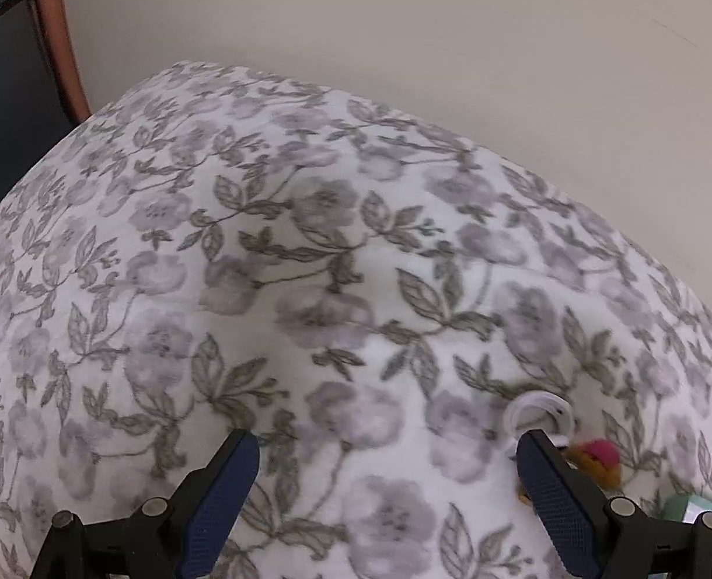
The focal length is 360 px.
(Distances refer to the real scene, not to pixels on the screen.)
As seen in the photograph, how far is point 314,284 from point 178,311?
0.11m

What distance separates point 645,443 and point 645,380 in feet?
0.20

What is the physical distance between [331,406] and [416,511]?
0.09 metres

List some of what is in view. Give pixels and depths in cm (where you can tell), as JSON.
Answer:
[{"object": "floral bedcover", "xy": [282, 309], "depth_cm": 26.4}, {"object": "teal-rimmed tray", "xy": [697, 511]}, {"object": "white smartwatch", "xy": [540, 411], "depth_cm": 22.9}]

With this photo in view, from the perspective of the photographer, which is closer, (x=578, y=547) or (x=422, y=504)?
(x=578, y=547)

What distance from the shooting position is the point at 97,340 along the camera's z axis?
0.794 ft

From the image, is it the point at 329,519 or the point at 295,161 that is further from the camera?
the point at 295,161

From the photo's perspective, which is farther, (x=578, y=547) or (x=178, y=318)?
(x=178, y=318)

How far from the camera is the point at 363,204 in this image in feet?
1.06

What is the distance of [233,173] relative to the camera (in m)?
0.34

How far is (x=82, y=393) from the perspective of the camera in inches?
8.58

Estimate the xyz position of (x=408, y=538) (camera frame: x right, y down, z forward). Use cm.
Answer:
(3.1, 15.4, 18.3)

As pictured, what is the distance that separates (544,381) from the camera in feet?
0.79

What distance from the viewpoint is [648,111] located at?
0.793 feet

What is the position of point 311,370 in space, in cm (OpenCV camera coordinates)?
(-3.1, 5.5, 24.0)

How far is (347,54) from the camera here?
404 mm

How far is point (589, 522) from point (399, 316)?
21.3 cm

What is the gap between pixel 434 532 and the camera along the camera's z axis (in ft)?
0.61
